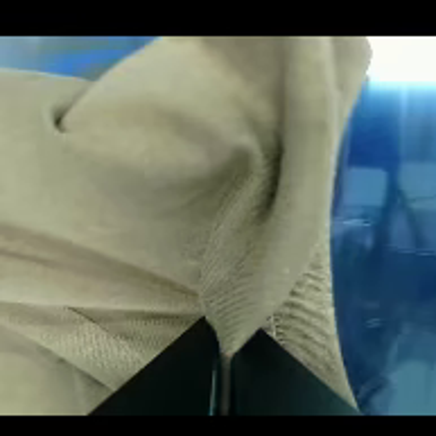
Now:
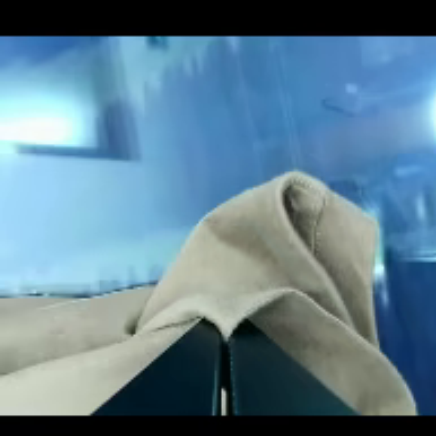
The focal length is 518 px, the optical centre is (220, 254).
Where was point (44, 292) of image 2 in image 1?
out of view
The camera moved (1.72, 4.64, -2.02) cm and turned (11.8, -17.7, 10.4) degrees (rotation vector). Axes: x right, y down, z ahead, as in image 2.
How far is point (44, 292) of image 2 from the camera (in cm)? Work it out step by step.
In image 1: out of view, so can't triangulate
Estimated depth ≈ 31.2 cm
